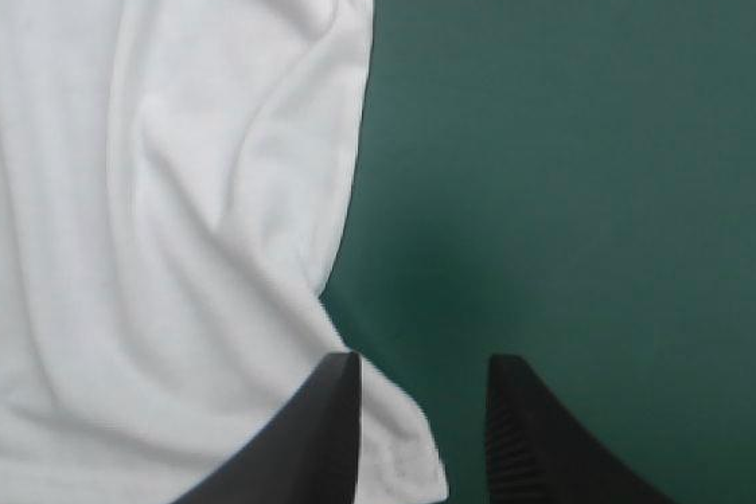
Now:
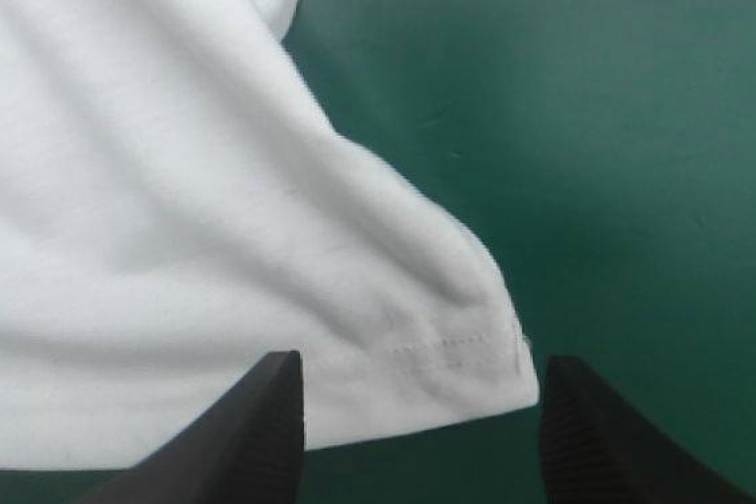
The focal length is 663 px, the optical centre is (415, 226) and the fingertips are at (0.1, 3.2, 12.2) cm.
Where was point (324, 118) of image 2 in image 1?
[339, 337]
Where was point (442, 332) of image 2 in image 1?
[395, 455]
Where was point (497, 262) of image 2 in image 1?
[426, 416]
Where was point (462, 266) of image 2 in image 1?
[406, 417]
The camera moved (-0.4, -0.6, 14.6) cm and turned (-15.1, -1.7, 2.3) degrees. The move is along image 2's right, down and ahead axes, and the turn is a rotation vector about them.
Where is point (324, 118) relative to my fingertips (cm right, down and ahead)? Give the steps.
In image 1: (339, 337)
Lens distortion: too large to triangulate
Depth ≈ 14.6 cm
Right of the camera = (x − centre x) × depth ÷ focal length = (324 − 415) × 14.6 ÷ 663 = -2.0 cm
Down from the camera = (y − centre y) × depth ÷ focal length = (118 − 226) × 14.6 ÷ 663 = -2.4 cm
Offset = (right, down, depth) − fingertips = (-2.0, -2.4, 14.6) − (0.1, 3.2, 12.2) = (-2.1, -5.6, 2.4) cm
Would the fingertips close on that exact spot? no
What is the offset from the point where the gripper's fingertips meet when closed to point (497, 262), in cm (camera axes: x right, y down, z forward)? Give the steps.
In image 1: (426, 416)
Lens distortion: small
Corrected for the turn = (426, 416) rotated by (15.1, 1.7, -2.3) degrees = (449, 235)
Disparity in x = 449 − 497 = -48 px
Pixels from centre = 449 − 415 = 34 px
Depth = (focal length × move right − pixels from centre × move ahead) ÷ disparity = (663 × (-0.4) − 34 × 14.6) ÷ (-48) = (-265.2 − 496.4) ÷ (-48) = -761.6 ÷ (-48) = 15.9 cm
Right of the camera = (x − centre x) × depth ÷ focal length = (497 − 415) × 15.9 ÷ 663 = 2.0 cm
Down from the camera = (y − centre y) × depth ÷ focal length = (262 − 226) × 15.9 ÷ 663 = 0.9 cm
Offset = (right, down, depth) − fingertips = (2.0, 0.9, 15.9) − (0.1, 3.2, 12.2) = (1.9, -2.3, 3.7) cm
Would the fingertips close on that exact spot? no
